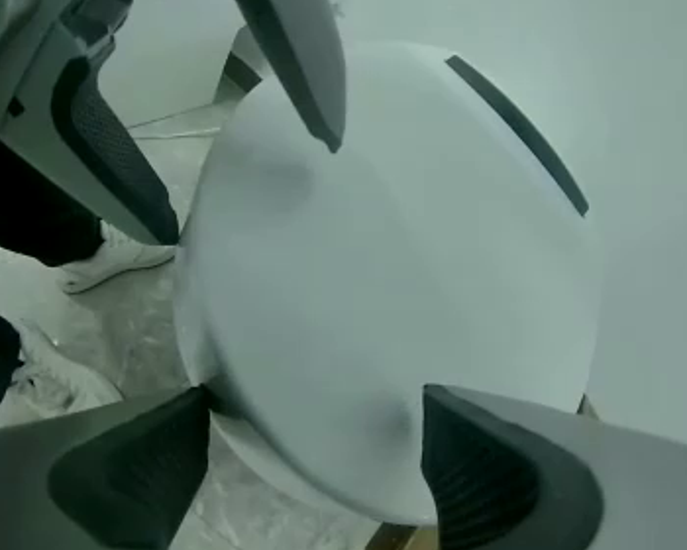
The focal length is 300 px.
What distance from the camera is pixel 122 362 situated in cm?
47.0

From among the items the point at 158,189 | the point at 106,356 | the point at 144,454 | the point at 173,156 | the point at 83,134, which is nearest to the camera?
the point at 144,454

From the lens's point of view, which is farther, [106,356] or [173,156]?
[173,156]

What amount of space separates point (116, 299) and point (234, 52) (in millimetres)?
889

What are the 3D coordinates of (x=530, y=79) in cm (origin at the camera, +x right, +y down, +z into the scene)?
(38.8, -38.2, 47.5)

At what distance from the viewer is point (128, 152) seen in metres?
0.102

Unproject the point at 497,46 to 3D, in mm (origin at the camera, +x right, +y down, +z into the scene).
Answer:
(324, -453, 469)

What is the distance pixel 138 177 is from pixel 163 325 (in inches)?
20.73

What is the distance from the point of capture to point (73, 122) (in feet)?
0.229

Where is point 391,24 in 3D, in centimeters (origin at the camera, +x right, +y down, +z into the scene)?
(12.3, -57.4, 54.8)

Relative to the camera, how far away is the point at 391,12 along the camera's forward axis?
0.529 m

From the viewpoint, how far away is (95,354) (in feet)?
1.475

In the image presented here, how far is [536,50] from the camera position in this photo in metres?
0.434

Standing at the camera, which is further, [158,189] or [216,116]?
[216,116]

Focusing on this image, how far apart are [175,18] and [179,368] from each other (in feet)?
2.509

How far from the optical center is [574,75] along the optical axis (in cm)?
42.4

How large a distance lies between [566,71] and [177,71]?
915 millimetres

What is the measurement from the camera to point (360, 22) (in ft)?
1.896

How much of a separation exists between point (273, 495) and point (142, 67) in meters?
0.985

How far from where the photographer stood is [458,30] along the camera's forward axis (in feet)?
1.598

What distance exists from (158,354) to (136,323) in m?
0.077

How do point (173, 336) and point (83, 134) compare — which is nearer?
point (83, 134)

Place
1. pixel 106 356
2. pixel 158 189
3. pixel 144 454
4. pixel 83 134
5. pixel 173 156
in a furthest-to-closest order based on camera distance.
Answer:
pixel 173 156 > pixel 106 356 > pixel 158 189 > pixel 83 134 > pixel 144 454
